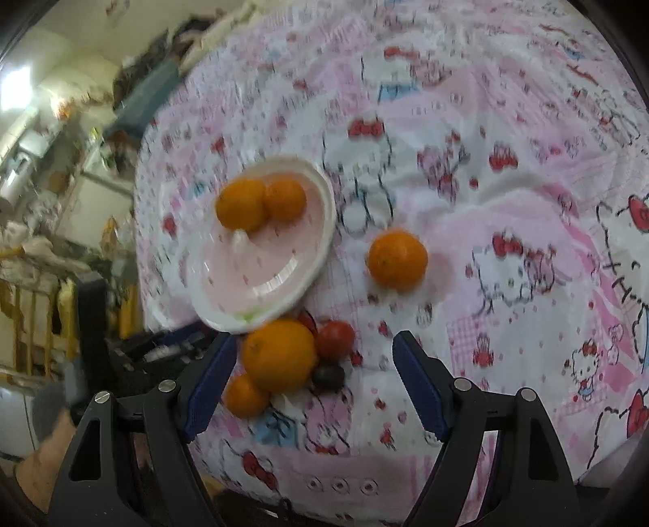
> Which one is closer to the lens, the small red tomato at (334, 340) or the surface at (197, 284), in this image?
The small red tomato at (334, 340)
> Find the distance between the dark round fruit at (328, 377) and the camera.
174 millimetres
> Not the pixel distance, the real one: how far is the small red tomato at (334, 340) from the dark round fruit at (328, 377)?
29 millimetres
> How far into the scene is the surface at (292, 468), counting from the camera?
160 millimetres
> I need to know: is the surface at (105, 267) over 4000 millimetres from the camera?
No
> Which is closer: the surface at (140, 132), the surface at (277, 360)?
The surface at (277, 360)
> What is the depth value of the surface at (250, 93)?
385 millimetres
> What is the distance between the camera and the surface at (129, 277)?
1562 millimetres
